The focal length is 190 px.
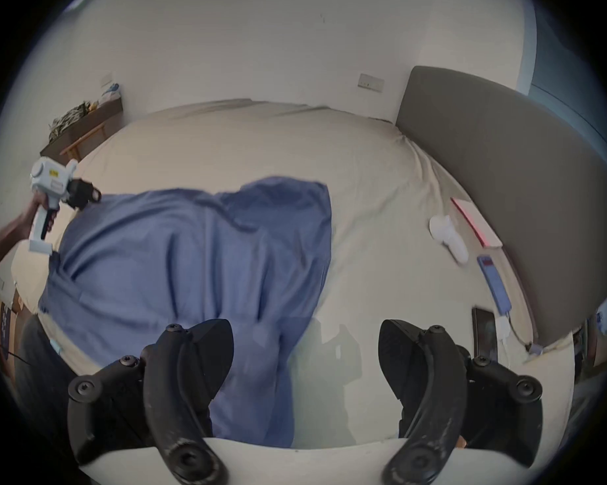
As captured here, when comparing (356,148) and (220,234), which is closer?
(220,234)

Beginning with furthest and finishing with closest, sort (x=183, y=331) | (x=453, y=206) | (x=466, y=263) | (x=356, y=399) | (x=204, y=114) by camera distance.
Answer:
(x=204, y=114), (x=453, y=206), (x=466, y=263), (x=356, y=399), (x=183, y=331)

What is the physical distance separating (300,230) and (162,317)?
252mm

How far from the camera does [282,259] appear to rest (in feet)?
0.87

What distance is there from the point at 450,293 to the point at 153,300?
1.631 ft

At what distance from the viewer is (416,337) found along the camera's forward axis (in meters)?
0.07

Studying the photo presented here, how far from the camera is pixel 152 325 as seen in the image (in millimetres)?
187

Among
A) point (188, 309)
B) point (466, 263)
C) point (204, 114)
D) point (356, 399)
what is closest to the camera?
point (356, 399)

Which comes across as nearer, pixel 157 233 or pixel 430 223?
pixel 157 233

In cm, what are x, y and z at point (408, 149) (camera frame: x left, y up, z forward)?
(-50.9, 45.1, 74.4)

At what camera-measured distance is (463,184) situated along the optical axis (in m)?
0.56

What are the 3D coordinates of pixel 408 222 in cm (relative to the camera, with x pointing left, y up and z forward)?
(-23.9, 4.6, 38.4)

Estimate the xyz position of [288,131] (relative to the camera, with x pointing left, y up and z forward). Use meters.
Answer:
(0.058, 0.422, 0.632)

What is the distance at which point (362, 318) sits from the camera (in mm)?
239

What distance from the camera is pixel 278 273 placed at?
0.826ft

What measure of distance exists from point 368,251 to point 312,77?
1230mm

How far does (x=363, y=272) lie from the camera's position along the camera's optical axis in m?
0.29

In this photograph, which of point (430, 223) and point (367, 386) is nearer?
point (367, 386)

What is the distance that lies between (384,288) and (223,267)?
244 millimetres

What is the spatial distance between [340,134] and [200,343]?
824 millimetres

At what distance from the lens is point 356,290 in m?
0.27

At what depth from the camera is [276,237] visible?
28.9 centimetres

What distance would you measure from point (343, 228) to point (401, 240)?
0.12 m
